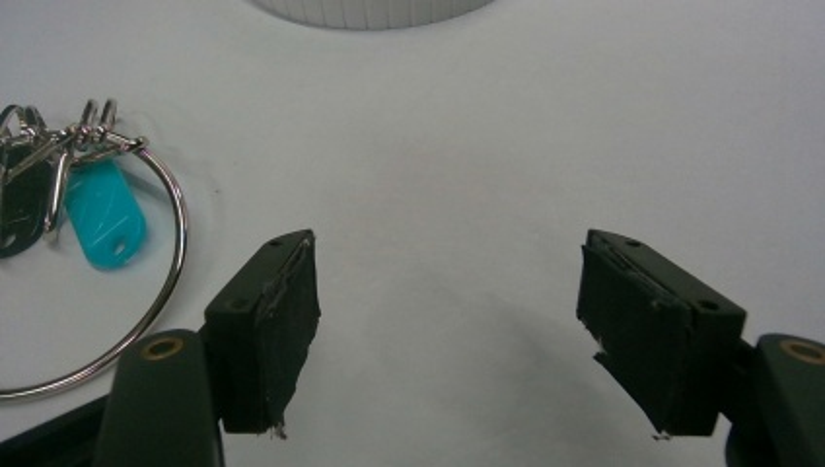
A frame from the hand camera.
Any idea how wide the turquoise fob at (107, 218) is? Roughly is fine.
2 cm.
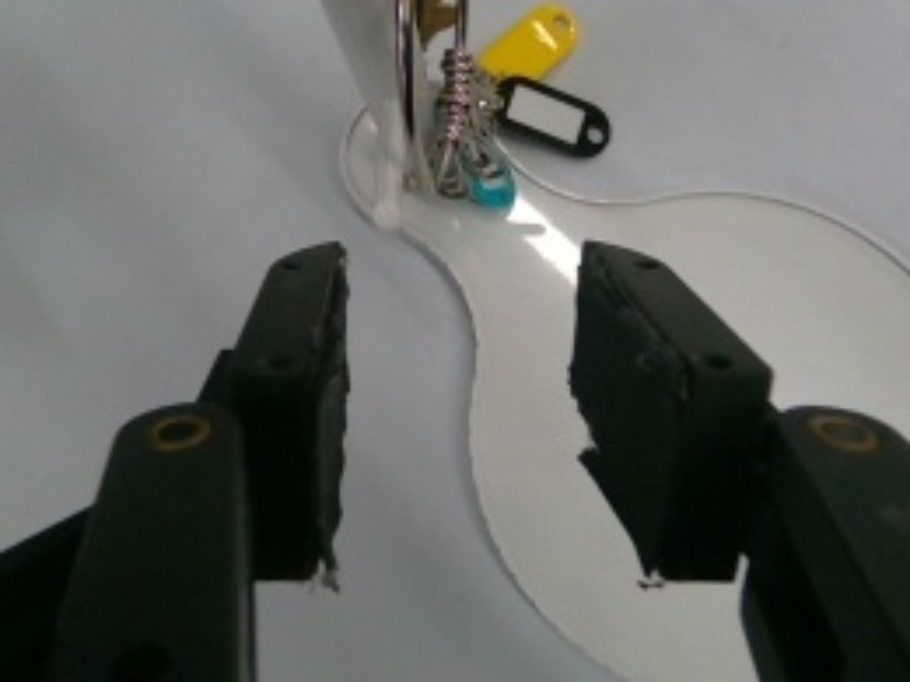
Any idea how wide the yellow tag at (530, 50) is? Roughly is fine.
2 cm.
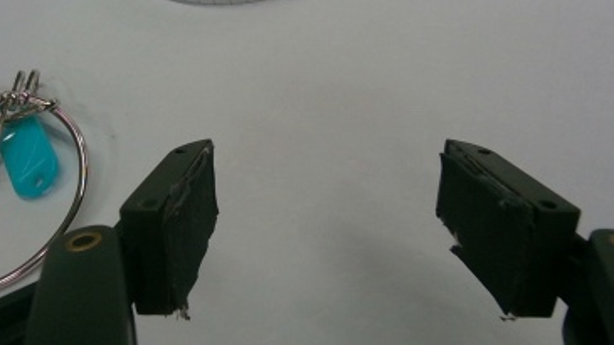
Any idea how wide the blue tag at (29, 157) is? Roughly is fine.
2 cm.
